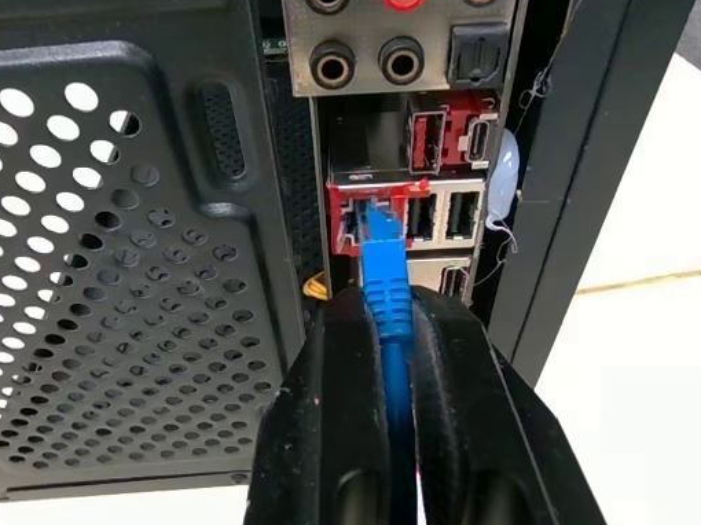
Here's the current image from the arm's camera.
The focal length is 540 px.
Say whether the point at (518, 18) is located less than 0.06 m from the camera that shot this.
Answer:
No
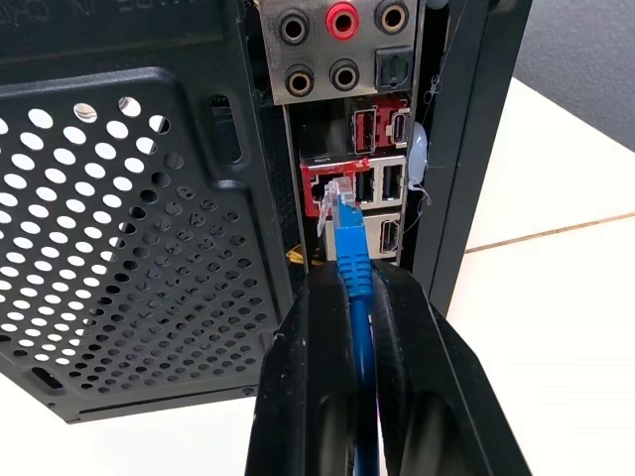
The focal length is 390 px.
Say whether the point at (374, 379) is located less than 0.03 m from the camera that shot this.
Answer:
No
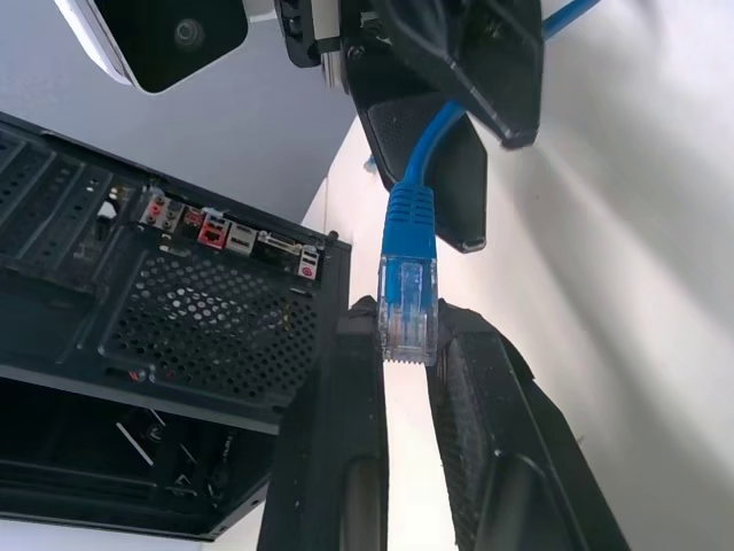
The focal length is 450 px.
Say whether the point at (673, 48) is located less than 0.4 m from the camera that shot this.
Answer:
Yes
